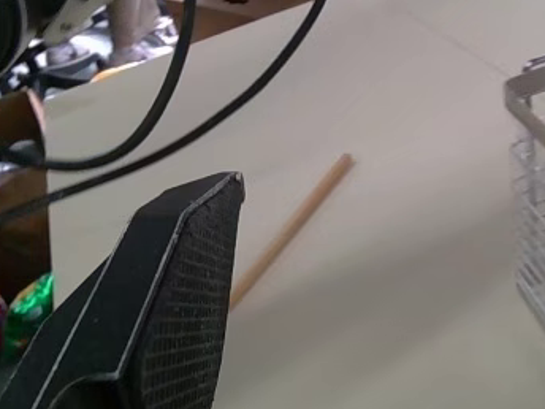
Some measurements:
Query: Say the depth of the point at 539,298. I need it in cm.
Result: approximately 32.6 centimeters
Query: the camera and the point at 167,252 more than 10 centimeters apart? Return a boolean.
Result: false
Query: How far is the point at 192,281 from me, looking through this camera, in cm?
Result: approximately 7.7 centimeters
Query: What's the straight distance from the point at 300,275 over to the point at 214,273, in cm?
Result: approximately 32.6 centimeters
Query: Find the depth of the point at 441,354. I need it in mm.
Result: approximately 336 millimeters
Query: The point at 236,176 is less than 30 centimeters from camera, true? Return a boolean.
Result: true
